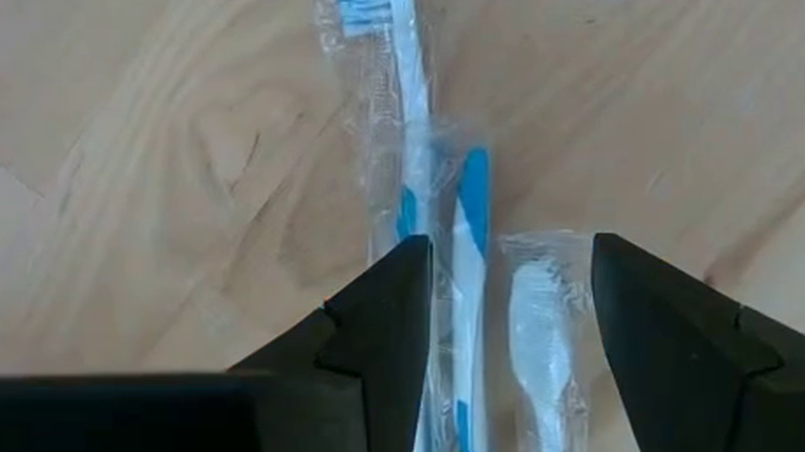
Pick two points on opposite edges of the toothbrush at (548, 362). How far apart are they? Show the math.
True size ≈ 1.5 cm
Endpoints: (513, 364), (572, 361)
Size in pixels = √((572 − 513)² + (364 − 361)²) = 59 px
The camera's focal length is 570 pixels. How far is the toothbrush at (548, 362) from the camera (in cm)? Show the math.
Depth = focal length × true size ÷ size in pixels = 570 × 1.5 ÷ 59 = 14.5 cm
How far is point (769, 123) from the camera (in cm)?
13.1
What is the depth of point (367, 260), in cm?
14.4
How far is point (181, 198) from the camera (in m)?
0.144
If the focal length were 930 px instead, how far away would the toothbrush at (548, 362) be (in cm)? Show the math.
Depth = focal length × true size ÷ size in pixels = 930 × 1.5 ÷ 59 = 23.6 cm
